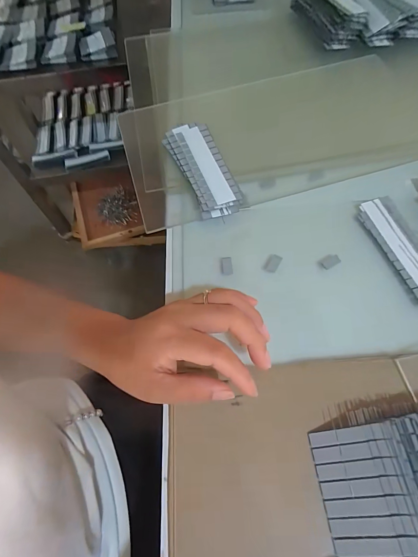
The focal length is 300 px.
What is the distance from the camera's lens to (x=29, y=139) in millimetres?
1051

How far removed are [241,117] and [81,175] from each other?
0.639 m

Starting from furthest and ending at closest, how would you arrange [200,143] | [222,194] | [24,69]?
[24,69] > [200,143] > [222,194]

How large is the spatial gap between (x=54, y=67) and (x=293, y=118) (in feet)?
1.792

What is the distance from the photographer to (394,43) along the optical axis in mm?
452

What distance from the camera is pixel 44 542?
220mm

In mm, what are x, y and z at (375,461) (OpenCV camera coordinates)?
(115, 127, 210)

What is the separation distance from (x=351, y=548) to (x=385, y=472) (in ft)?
0.173

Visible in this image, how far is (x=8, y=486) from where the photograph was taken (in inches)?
7.87

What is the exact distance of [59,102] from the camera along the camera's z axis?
1.095 m

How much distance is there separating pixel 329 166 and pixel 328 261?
0.129 m

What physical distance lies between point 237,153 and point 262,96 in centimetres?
12.9

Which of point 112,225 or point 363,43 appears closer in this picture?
point 363,43

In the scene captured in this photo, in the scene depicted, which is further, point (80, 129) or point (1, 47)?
point (80, 129)

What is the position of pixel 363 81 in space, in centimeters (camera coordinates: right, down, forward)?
(24.8, -31.6, 48.5)

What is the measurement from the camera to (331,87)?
485 mm

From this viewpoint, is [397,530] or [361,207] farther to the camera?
[361,207]

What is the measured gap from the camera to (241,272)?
0.305m

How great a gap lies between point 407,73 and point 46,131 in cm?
102.4

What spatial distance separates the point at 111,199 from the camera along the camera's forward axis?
1.097m

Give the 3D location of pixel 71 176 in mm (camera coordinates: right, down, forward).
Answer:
(-432, -322, 956)

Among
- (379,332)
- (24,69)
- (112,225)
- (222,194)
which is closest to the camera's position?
(379,332)

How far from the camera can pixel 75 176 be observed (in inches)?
37.67
